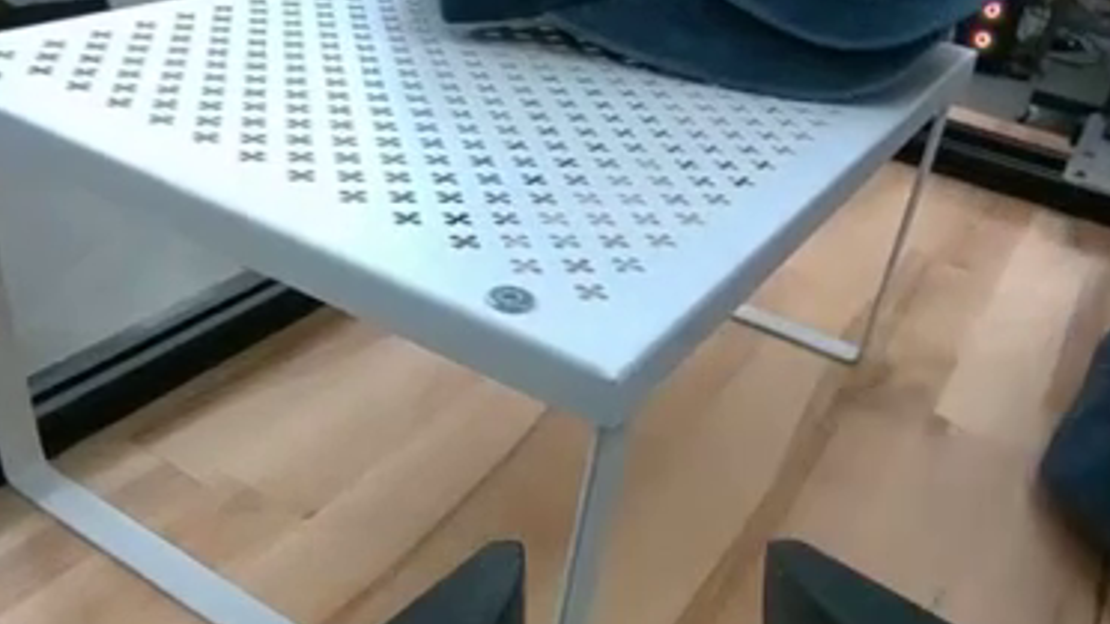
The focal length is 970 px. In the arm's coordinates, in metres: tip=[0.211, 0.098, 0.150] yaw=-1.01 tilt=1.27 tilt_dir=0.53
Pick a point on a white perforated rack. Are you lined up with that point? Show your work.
White perforated rack: at (535, 201)
Spot straight below the gripper: below the image
Gap right in the image ≈ -0.014 m
Gap up in the image ≈ 0.135 m
Image right, in the arm's axes = (cos(yaw), sin(yaw)) = (cos(-1.01), sin(-1.01)) = (0.532, -0.847)
Image up, in the arm's axes = (-sin(yaw), cos(yaw)) = (0.847, 0.532)
Move = gap right × image right + gap up × image up = -0.014 × (0.532, -0.847) + 0.135 × (0.847, 0.532) = (0.107, 0.084) m
New position = tip + move = (0.211, 0.098) + (0.107, 0.084) = (0.318, 0.182) m
Length of the move = √(0.107² + 0.084²) = 0.136 m
Lined up (within 0.02 m)? 0.136 ≥ 0.02, so no
